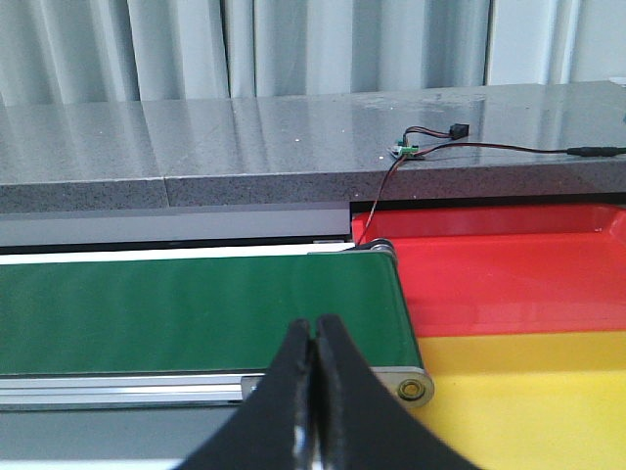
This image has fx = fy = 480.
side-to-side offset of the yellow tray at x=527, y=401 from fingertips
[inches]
right: 5.9 in
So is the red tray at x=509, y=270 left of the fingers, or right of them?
right
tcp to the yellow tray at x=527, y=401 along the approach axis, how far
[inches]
7.2 in
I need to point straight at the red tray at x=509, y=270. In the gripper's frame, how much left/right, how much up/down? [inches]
right: 8.0 in; down: 6.1 in
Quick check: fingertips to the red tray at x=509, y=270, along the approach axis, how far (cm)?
36.5 cm
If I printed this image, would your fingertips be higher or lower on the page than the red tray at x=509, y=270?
lower
